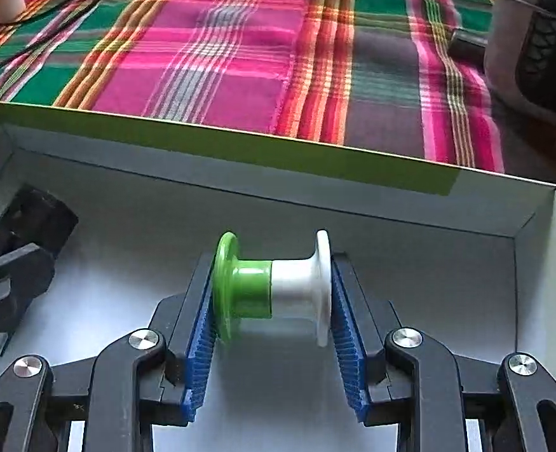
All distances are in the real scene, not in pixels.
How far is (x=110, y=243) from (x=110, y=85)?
3.89 inches

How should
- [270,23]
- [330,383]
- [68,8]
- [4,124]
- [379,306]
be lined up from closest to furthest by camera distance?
[379,306] < [330,383] < [4,124] < [270,23] < [68,8]

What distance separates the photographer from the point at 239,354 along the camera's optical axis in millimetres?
121

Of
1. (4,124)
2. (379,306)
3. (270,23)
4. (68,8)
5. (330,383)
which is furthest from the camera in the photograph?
(68,8)

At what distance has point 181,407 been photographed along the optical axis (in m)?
0.07

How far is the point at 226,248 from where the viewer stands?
112mm

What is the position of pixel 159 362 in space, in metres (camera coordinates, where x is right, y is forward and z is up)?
(-0.025, 0.079, -0.030)

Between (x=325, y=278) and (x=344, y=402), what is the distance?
0.04 metres

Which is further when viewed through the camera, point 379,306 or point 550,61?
point 550,61

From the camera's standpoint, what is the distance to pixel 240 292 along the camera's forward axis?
10.5 cm

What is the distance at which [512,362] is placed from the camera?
70mm

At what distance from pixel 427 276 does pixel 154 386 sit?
0.320ft

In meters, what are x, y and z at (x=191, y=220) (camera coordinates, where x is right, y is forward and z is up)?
(-0.032, 0.145, 0.002)

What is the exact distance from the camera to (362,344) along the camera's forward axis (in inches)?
3.14

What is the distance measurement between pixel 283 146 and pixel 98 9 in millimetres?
226

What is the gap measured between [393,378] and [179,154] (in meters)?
0.10

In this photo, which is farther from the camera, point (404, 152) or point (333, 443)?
point (404, 152)

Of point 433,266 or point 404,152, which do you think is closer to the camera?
point 433,266

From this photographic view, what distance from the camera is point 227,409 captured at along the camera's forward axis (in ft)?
0.37

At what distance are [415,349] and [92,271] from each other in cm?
11.5

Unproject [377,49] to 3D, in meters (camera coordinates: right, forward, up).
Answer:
(0.055, 0.194, 0.095)

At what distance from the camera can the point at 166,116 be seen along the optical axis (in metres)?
0.17

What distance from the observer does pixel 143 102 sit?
180mm
